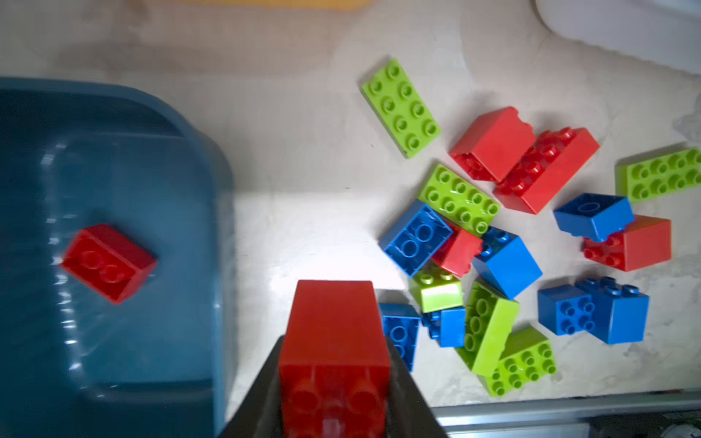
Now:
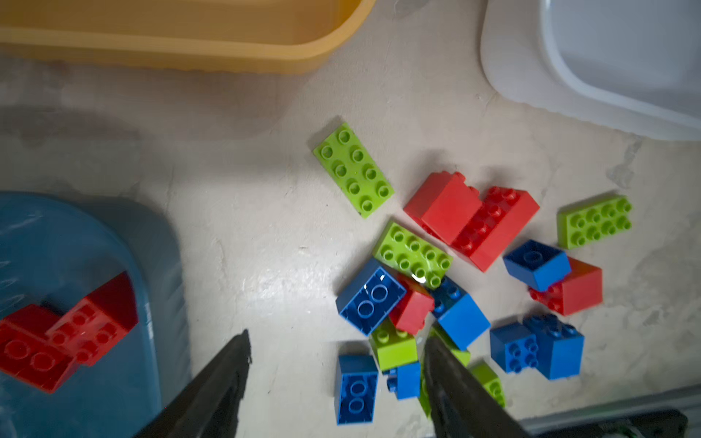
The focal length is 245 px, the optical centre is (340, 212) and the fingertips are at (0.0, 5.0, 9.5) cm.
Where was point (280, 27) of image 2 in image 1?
out of view
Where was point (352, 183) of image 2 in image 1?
[400, 119]
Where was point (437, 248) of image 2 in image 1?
[484, 194]
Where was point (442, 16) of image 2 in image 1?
out of view
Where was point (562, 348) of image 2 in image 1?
[623, 308]
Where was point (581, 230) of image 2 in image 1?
[644, 182]
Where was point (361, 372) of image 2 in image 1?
[402, 316]
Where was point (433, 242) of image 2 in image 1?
[479, 188]
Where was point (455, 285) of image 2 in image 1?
[503, 231]
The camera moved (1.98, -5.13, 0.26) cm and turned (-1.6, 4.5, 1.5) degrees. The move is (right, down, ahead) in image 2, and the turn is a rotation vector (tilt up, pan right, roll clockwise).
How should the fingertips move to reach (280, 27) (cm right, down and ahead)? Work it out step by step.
In image 1: out of view, so can't triangulate
Estimated depth ≈ 16.8 cm
Right of the camera ≈ -4.1 cm
Down from the camera ≈ -11.9 cm
From the fingertips = (right, down, depth) - fingertips = (-4.1, -11.9, 16.8) - (0.0, 5.0, 9.5) = (-4.1, -16.9, 7.3) cm
Between the fingers? no
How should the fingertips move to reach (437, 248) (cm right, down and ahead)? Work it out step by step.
In image 1: (484, 194)
Lens distortion: small
Without the rotation = (484, 194) rotated by (1.6, -4.5, -1.5) degrees = (459, 185)
Parallax in y = 185 - 248 = -63 px
Pixels from centre = 185 - 212 = -27 px
Depth = (focal length × move down - pixels from centre × move ahead) / parallax = (245 × (-5.13) - (-27) × 0.26) / (-63) = (-1256.85 - (-7.02)) / (-63) = -1249.83 / (-63) = 19.8 cm
Right of the camera ≈ 7.9 cm
Down from the camera ≈ 2.7 cm
From the fingertips = (right, down, depth) - fingertips = (7.9, 2.7, 19.8) - (0.0, 5.0, 9.5) = (7.9, -2.3, 10.3) cm
Between the fingers? no
